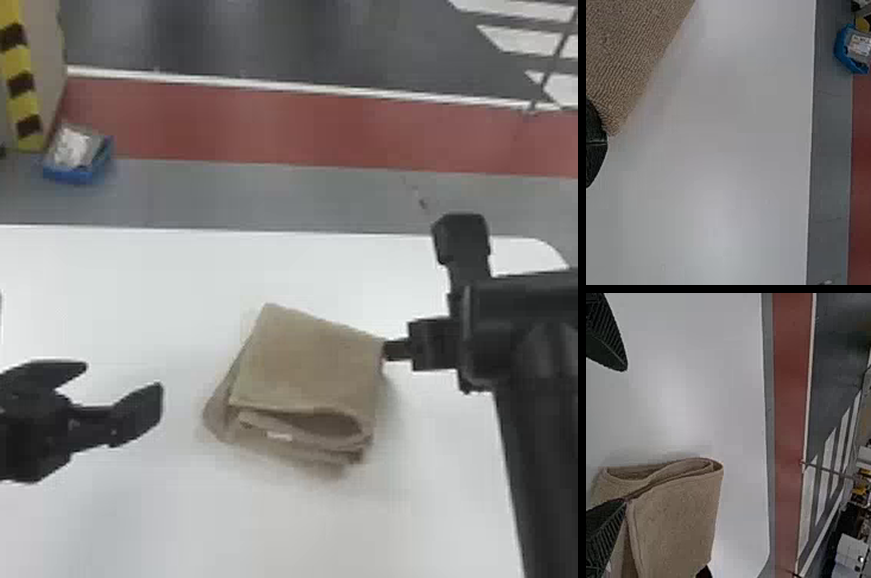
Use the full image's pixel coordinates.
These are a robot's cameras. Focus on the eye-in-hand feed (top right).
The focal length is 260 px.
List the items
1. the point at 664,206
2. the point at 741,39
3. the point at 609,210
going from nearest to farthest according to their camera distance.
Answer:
the point at 609,210, the point at 664,206, the point at 741,39

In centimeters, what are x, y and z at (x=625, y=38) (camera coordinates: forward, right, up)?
(20.8, -8.7, 8.8)

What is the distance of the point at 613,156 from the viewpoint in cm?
22.0

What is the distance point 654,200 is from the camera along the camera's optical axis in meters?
0.244

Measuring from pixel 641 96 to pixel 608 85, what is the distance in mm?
40

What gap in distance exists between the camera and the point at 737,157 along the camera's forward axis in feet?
1.002

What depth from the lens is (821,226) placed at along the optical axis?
1.808 meters

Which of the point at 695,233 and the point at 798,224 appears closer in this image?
the point at 695,233

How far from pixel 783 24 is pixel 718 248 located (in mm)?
294

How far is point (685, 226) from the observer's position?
0.265 m

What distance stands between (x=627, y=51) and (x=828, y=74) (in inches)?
73.13

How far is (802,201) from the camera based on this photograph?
373 millimetres

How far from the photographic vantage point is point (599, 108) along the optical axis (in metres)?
0.193

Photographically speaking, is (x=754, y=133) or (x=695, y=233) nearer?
(x=695, y=233)

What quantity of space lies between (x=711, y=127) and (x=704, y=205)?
0.084 metres

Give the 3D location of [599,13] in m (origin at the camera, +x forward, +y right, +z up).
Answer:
(0.202, -0.108, 0.109)

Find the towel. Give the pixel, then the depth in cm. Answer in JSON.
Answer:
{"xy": [591, 41], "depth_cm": 19.8}

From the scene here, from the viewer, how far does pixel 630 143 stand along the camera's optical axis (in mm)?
229
